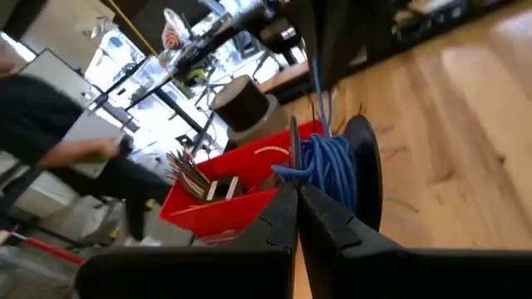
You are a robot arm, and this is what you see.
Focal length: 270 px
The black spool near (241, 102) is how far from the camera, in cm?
53.1
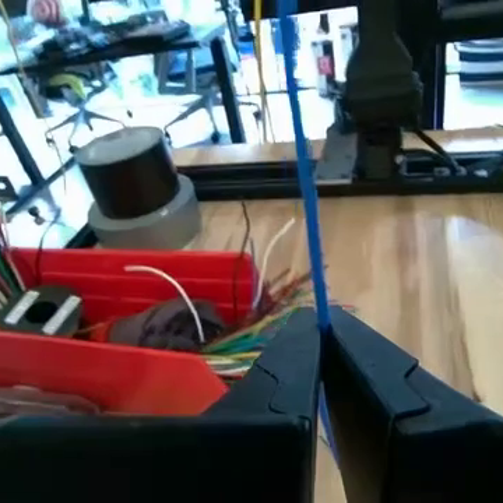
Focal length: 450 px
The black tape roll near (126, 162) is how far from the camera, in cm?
48.0
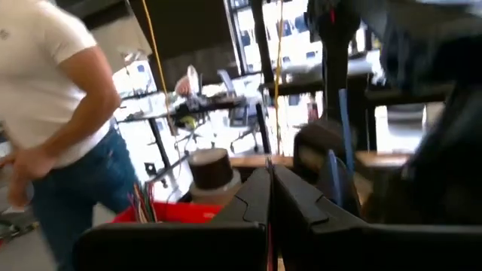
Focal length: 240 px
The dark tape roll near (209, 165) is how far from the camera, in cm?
57.9
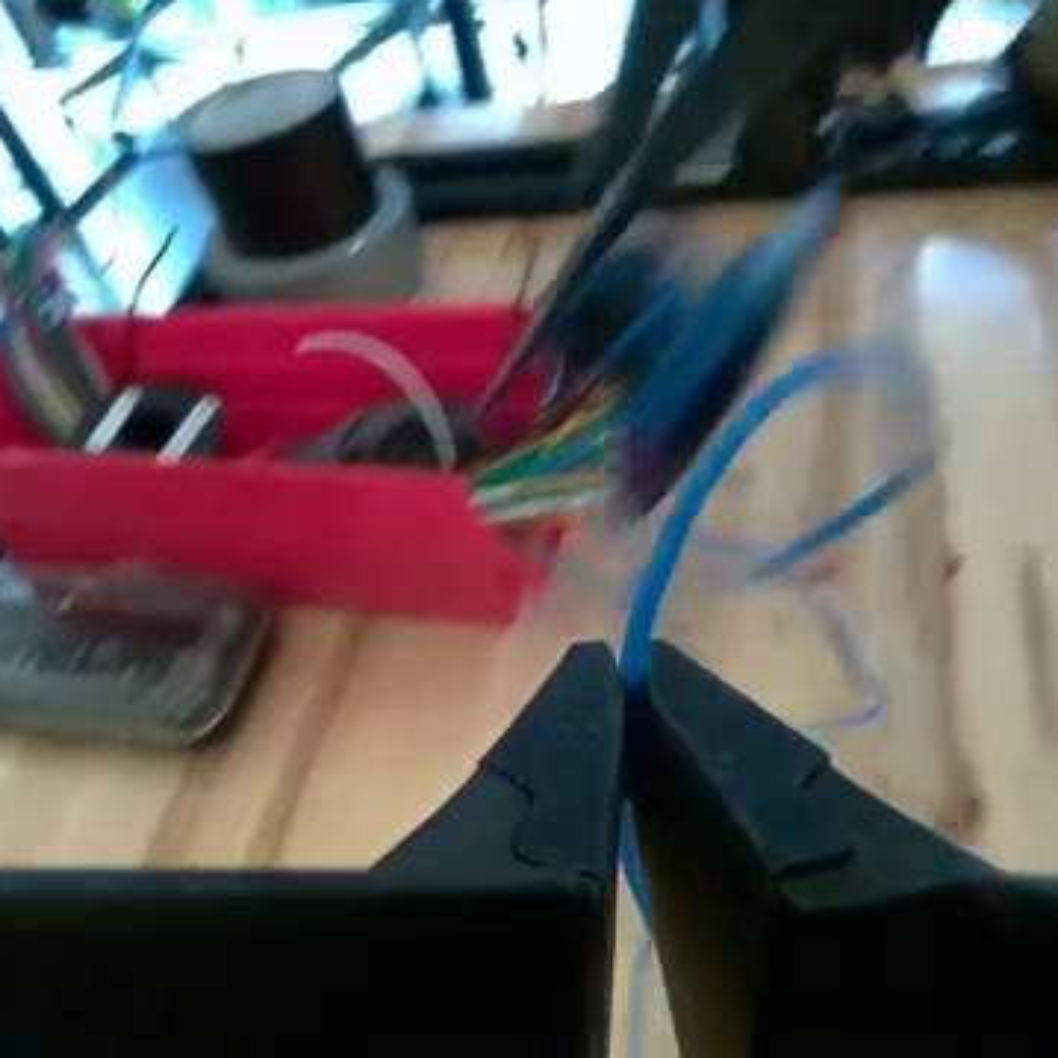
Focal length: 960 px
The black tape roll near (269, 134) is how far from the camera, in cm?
50.5
